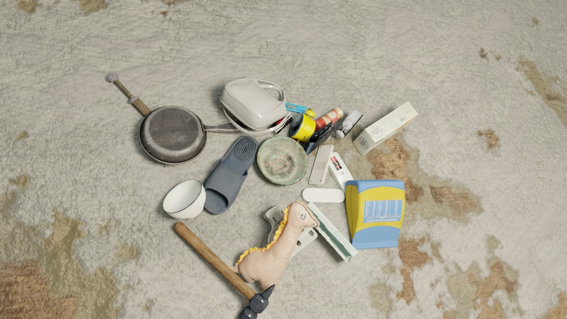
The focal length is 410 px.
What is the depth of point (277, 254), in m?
1.026
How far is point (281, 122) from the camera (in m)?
1.256
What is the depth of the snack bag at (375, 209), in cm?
121.9
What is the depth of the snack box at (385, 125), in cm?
132.4
